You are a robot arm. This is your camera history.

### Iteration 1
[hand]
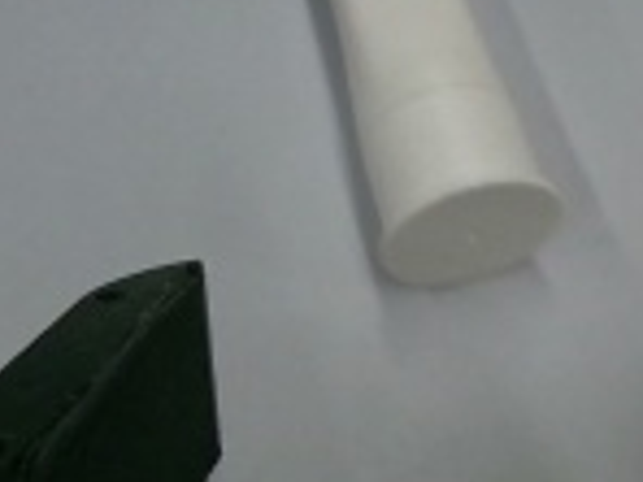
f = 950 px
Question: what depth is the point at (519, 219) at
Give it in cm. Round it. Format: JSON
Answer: {"result_cm": 13}

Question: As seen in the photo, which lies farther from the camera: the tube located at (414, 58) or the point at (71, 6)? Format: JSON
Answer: {"result": "point at (71, 6)"}

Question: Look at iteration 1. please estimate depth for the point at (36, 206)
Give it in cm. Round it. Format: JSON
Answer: {"result_cm": 16}


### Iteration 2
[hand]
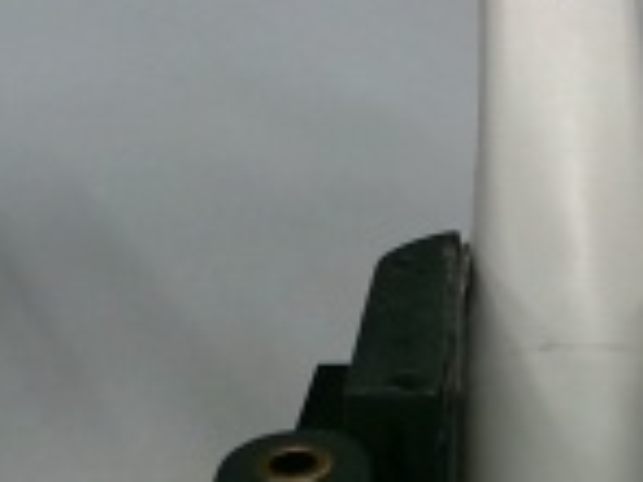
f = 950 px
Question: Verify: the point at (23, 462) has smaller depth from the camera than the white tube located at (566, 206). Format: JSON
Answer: {"result": false}

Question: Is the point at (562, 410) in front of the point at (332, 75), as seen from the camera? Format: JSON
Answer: {"result": true}

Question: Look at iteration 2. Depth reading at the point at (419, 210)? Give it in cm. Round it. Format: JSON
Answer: {"result_cm": 28}

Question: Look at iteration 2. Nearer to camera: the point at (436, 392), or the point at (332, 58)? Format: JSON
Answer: {"result": "point at (436, 392)"}

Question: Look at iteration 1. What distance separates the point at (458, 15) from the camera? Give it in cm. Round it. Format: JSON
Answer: {"result_cm": 15}

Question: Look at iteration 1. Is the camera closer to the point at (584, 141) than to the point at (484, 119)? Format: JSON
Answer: {"result": false}

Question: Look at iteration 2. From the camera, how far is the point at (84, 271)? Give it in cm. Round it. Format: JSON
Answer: {"result_cm": 27}

